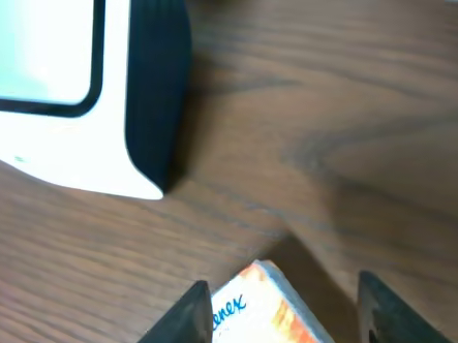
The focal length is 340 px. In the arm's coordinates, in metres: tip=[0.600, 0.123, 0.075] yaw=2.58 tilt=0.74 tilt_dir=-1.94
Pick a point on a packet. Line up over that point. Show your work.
Packet: pixel (270, 331)
Going straight down, the gripper lands at: (296, 300)
Error right in the image ≈ -0.010 m
Error up in the image ≈ -0.012 m
Image right, in the arm's axes = (cos(yaw), sin(yaw)) = (cos(2.58), sin(2.58)) = (-0.846, 0.533)
Image up, in the arm's axes = (-sin(yaw), cos(yaw)) = (-0.533, -0.846)
Move = error right × image right + error up × image up = -0.010 × (-0.846, 0.533) + (-0.012) × (-0.533, -0.846) = (0.015, 0.005) m
Target = tip + move = (0.600, 0.123) + (0.015, 0.005) = (0.615, 0.128) m
Distance to move = √(0.015² + 0.005²) = 0.016 m
Lined up before the move (within 0.02 m)? 0.016 < 0.02, so yes
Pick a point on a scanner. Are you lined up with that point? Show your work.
Scanner: pixel (62, 93)
Going straight down, the gripper lands at: (296, 300)
Error right in the image ≈ -0.090 m
Error up in the image ≈ 0.081 m
Image right, in the arm's axes = (cos(yaw), sin(yaw)) = (cos(2.58), sin(2.58)) = (-0.846, 0.533)
Image up, in the arm's axes = (-sin(yaw), cos(yaw)) = (-0.533, -0.846)
Move = error right × image right + error up × image up = -0.090 × (-0.846, 0.533) + 0.081 × (-0.533, -0.846) = (0.033, -0.116) m
Target = tip + move = (0.600, 0.123) + (0.033, -0.116) = (0.633, 0.007) m
Distance to move = √(0.033² + (-0.116)²) = 0.121 m
Lined up (within 0.02 m)? 0.121 ≥ 0.02, so no
